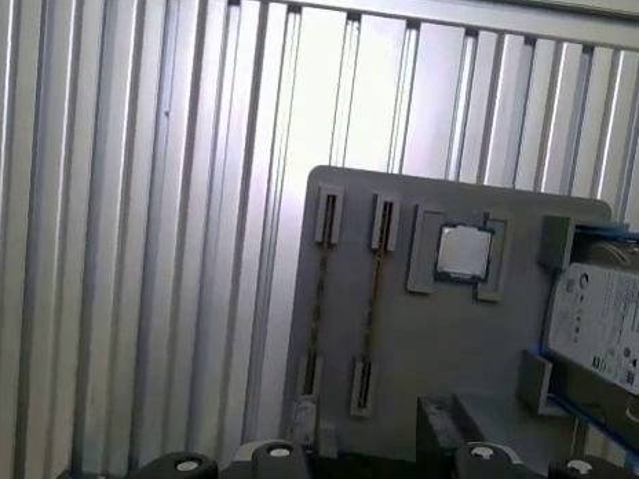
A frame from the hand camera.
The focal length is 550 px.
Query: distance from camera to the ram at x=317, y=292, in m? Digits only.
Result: 0.361
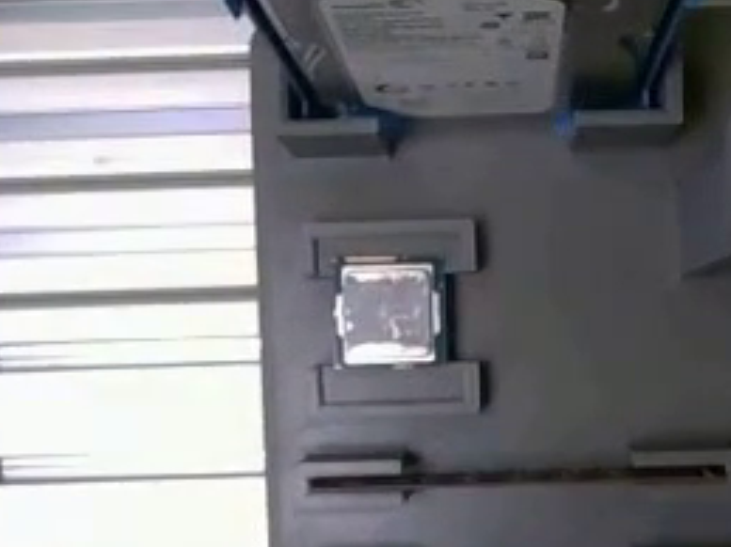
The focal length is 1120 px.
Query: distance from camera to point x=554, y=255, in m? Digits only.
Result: 0.373
